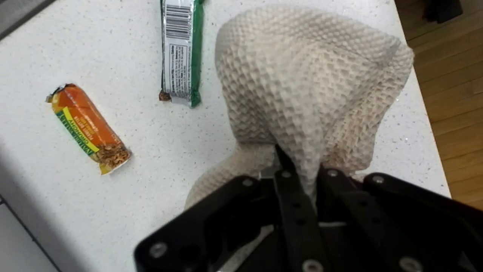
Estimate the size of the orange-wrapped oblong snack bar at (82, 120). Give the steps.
Real span ≈ 12.3 cm
Opposite edges: (58, 88), (117, 166)
Span in pixels = √((117 - 58)² + (166 - 88)²) = 98 px
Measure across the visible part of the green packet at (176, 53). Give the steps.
Real span ≈ 4.1 cm
Opposite edges: (163, 53), (201, 53)
Span in pixels = 201 - 163 = 38 px
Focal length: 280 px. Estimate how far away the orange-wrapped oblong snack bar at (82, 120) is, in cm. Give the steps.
Depth = focal length × real span / span in pixels = 280 × 12.3 / 98 = 35.1 cm
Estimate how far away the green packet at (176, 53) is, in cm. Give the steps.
Depth = focal length × real span / span in pixels = 280 × 4.1 / 38 = 30.2 cm
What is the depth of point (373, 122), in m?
0.157
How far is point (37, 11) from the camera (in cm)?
34.1
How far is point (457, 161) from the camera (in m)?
1.032
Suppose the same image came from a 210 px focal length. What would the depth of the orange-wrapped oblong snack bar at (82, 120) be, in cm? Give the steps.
Depth = focal length × real span / span in pixels = 210 × 12.3 / 98 = 26.4 cm
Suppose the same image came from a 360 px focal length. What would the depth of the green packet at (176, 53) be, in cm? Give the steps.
Depth = focal length × real span / span in pixels = 360 × 4.1 / 38 = 38.8 cm
